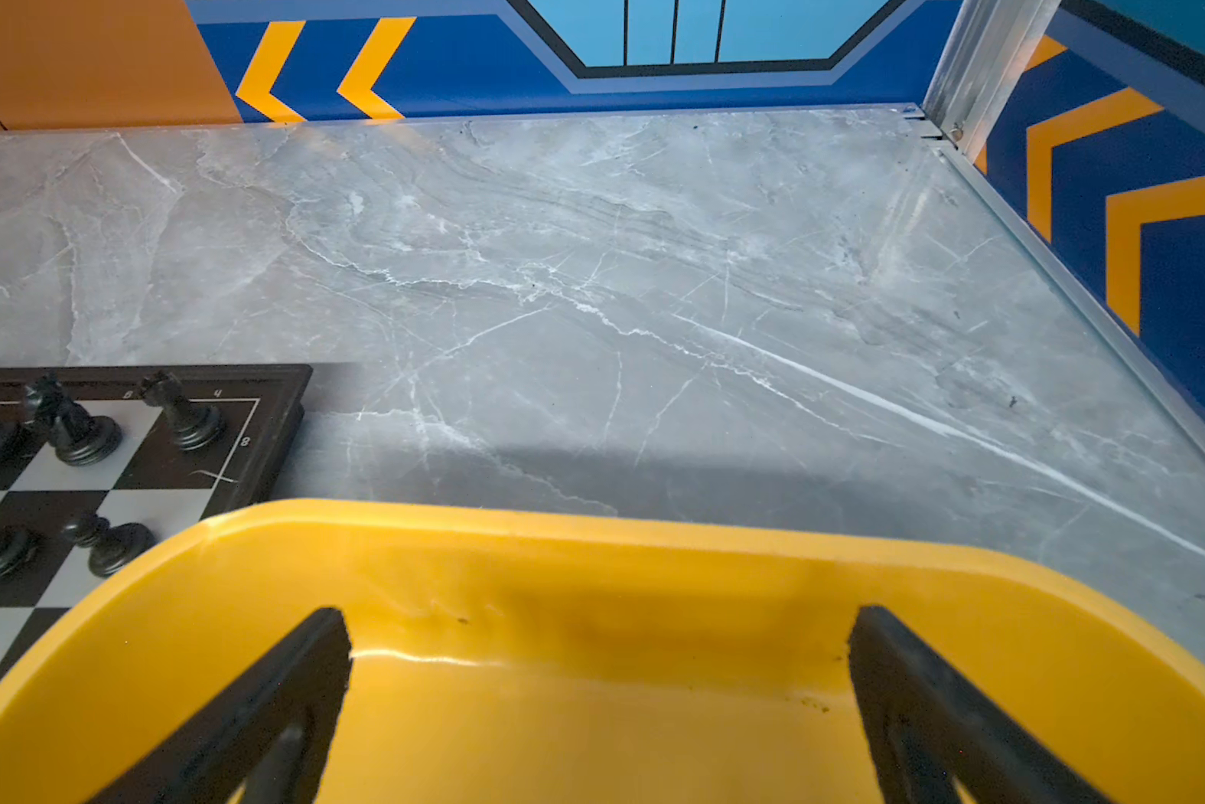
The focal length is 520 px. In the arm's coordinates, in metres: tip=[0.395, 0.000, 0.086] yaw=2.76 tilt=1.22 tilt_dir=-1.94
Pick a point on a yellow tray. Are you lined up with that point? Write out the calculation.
Yellow tray: at (591, 664)
Going straight down, the gripper lands at: (597, 713)
Error right in the picture ~ -0.002 m
Error up in the picture ~ 0.011 m
Picture right, in the arm's axes = (cos(yaw), sin(yaw)) = (cos(2.76), sin(2.76)) = (-0.928, 0.372)
Picture up, in the arm's axes = (-sin(yaw), cos(yaw)) = (-0.372, -0.928)
Move = error right * picture right + error up * picture up = -0.002 * (-0.928, 0.372) + 0.011 * (-0.372, -0.928) = (-0.002, -0.011) m
Goal = tip + move = (0.395, 0.000) + (-0.002, -0.011) = (0.393, -0.011) m
Length of the move = sqrt((-0.002)**2 + (-0.011)**2) = 0.011 m
Lined up (within 0.02 m)? 0.011 < 0.02, so yes
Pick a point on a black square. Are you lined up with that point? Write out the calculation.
Black square: at (40, 511)
Going straight down, the gripper lands at: (597, 713)
Error right in the picture ~ -0.186 m
Error up in the picture ~ 0.053 m
Picture right, in the arm's axes = (cos(yaw), sin(yaw)) = (cos(2.76), sin(2.76)) = (-0.928, 0.372)
Picture up, in the arm's axes = (-sin(yaw), cos(yaw)) = (-0.372, -0.928)
Move = error right * picture right + error up * picture up = -0.186 * (-0.928, 0.372) + 0.053 * (-0.372, -0.928) = (0.153, -0.118) m
Goal = tip + move = (0.395, 0.000) + (0.153, -0.118) = (0.548, -0.118) m
Length of the move = sqrt(0.153**2 + (-0.118)**2) = 0.193 m
Lined up (within 0.02 m)? 0.193 >= 0.02, so no
